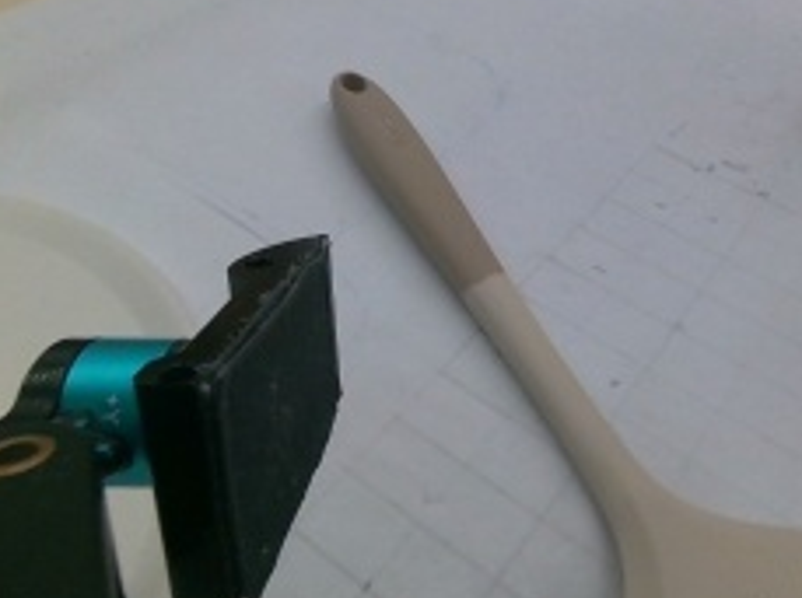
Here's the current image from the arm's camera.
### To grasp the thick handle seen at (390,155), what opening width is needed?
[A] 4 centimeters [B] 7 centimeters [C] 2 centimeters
C

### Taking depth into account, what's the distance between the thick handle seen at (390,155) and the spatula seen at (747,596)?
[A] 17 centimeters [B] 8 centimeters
A

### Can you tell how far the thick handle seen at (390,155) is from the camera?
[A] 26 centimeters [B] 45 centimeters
A

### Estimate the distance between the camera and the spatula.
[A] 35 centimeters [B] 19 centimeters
B

